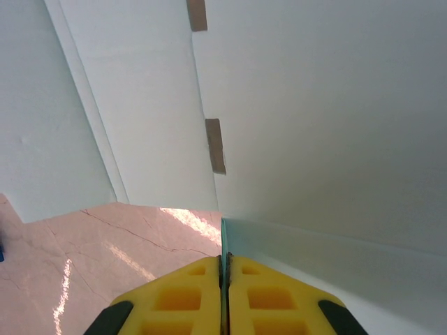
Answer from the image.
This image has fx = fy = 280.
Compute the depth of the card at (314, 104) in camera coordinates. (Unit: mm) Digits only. 74
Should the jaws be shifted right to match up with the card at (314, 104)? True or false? true
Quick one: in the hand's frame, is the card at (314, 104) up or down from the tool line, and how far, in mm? up: 55
